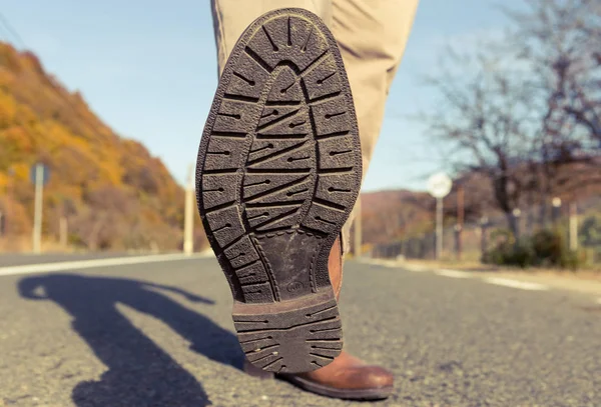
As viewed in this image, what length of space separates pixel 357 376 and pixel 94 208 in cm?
3308

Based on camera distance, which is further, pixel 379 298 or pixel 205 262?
pixel 205 262

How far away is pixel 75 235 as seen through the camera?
97.5 ft

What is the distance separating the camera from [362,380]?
135 centimetres

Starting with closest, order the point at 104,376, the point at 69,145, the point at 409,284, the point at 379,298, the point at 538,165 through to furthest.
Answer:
1. the point at 104,376
2. the point at 379,298
3. the point at 409,284
4. the point at 538,165
5. the point at 69,145

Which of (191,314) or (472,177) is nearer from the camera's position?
(191,314)

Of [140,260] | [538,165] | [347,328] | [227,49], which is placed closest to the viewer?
[227,49]

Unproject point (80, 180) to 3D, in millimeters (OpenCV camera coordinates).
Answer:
(-11753, -1231, 33281)

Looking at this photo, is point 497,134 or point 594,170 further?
point 497,134

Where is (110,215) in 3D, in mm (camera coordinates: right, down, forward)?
(-9618, 609, 31547)

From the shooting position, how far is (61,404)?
1.26 m

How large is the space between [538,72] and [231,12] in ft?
34.4

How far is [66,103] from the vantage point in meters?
41.6

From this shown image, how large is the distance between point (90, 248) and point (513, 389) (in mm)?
28482

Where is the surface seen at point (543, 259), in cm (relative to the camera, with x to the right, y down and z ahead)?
(321, 74, 823)

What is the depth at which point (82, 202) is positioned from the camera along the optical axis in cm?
3288

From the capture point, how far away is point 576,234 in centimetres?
846

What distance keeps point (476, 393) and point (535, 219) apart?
8444mm

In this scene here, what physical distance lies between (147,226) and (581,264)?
30031mm

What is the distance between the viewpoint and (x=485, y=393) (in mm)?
1455

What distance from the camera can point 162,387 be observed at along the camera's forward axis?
141 centimetres

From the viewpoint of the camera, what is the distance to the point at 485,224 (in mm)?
11977

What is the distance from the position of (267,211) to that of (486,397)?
790mm
